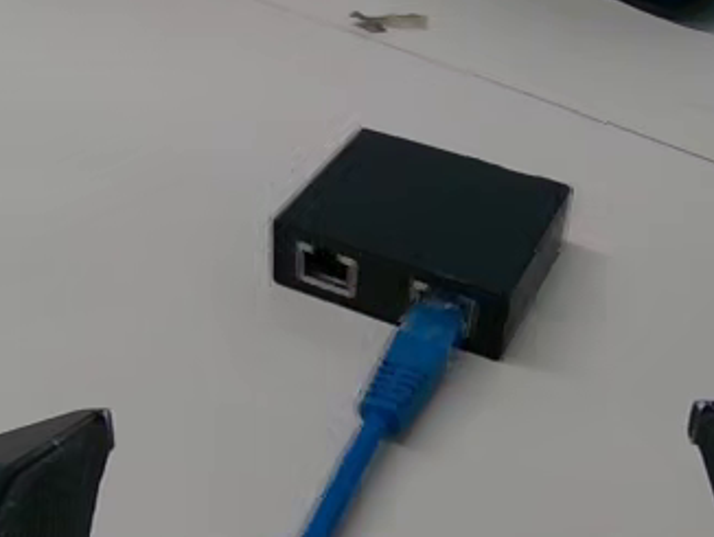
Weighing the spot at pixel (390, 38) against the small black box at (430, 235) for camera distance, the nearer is the small black box at (430, 235).
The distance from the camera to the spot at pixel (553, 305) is 0.198 meters.
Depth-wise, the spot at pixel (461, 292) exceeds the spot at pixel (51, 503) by 0.099 meters.
